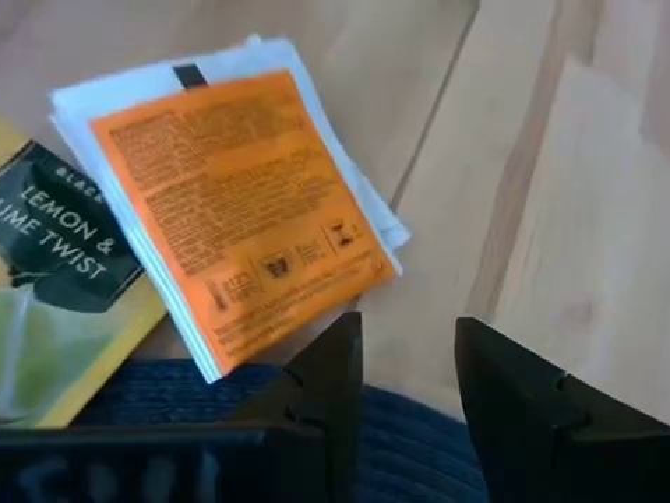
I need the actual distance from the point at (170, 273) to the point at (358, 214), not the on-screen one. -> Approx. 5.3cm.
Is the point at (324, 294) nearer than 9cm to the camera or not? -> No.
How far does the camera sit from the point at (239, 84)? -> Approx. 13.2cm.
